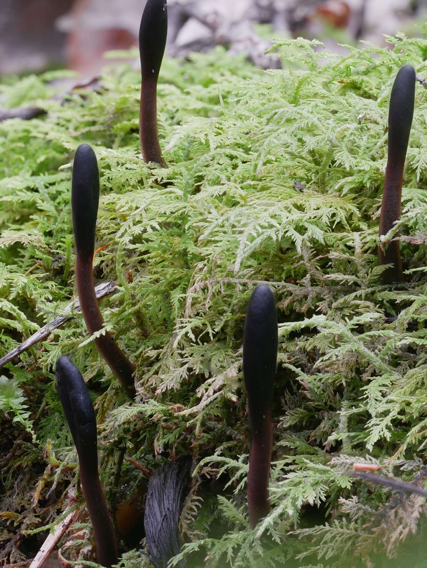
Relative to the camera, the glossy black fungus tip near [260, 344] sits at a depth of 134 mm.
Measured along its longest side, the glossy black fungus tip near [260, 344] is about 21 mm.
From the image, the width of the glossy black fungus tip near [260, 344] is estimated at 6 mm.
